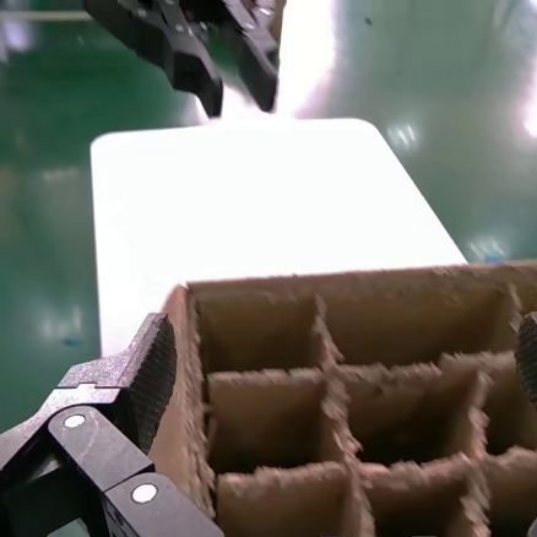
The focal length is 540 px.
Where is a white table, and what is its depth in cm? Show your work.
Position in the image: (250, 198)
Endpoints: (95, 246), (403, 169)
Size in the image = √((403 - 95)² + (246 - 169)²) = 317 px
True size ≈ 57.8 cm
Distance = focal length × true size / size in the image = 540 × 57.8 / 317 = 98.5 cm
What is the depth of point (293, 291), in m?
0.45
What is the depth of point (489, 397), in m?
0.45
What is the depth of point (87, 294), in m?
1.74
